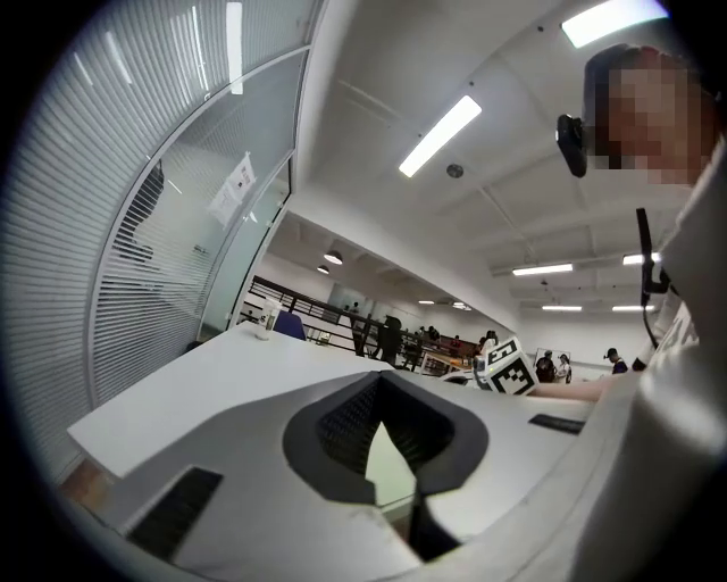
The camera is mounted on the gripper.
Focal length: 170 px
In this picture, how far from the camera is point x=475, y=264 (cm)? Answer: 417.5 cm
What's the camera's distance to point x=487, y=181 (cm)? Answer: 233.8 cm
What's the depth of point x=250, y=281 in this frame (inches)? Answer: 86.1 in
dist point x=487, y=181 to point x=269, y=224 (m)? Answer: 3.621 m
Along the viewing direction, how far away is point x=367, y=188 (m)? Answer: 3.074 m
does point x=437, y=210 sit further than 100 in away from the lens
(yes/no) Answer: Yes
